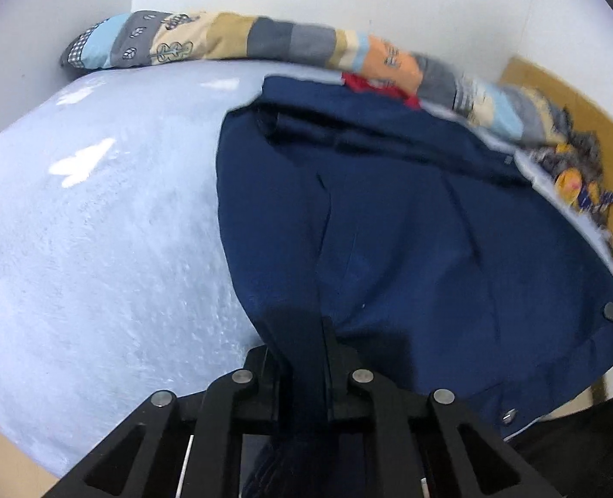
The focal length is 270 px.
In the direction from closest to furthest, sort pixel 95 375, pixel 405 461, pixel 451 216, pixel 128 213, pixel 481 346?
pixel 405 461, pixel 95 375, pixel 481 346, pixel 128 213, pixel 451 216

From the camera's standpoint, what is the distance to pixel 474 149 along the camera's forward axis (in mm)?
337

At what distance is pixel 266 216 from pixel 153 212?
105 millimetres

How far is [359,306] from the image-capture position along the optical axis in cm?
15.1

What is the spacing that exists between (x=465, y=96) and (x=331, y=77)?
394 mm

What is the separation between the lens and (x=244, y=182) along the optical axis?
0.184 m

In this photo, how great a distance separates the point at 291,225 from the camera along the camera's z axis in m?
0.167

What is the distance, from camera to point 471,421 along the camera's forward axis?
50 mm

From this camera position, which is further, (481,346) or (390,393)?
(481,346)

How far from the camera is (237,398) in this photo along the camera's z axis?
6.8cm

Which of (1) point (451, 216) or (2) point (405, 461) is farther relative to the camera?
(1) point (451, 216)

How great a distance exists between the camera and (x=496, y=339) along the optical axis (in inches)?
6.22

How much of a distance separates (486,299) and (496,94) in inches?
33.40

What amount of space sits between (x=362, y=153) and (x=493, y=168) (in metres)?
0.241

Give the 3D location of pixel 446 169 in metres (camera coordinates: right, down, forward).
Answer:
(0.170, -0.097, 0.281)

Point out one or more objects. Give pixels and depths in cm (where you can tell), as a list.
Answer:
- red cloth [365, 85]
- patchwork quilt [272, 39]: 50.2 cm
- large navy blue garment [401, 216]: 20.6 cm
- pale blue bed sheet [99, 233]: 17.0 cm
- wooden board [595, 117]

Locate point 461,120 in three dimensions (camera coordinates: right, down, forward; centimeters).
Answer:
(44.0, -36.7, 59.5)

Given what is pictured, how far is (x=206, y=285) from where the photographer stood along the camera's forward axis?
0.539 ft
